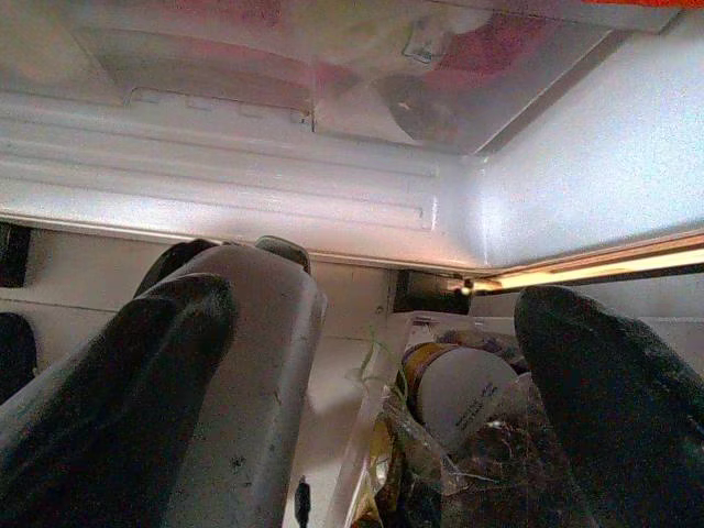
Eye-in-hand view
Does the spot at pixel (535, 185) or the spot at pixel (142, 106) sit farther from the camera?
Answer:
the spot at pixel (142, 106)
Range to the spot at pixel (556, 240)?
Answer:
33.9 cm
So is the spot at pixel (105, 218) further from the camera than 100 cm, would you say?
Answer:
no
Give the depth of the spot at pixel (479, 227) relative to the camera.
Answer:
46.7 cm
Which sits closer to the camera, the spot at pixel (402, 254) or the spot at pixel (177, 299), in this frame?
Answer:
the spot at pixel (177, 299)
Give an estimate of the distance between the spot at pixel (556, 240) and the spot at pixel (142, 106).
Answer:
40.5 cm
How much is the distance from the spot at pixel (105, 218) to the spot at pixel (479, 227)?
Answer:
38.3 cm
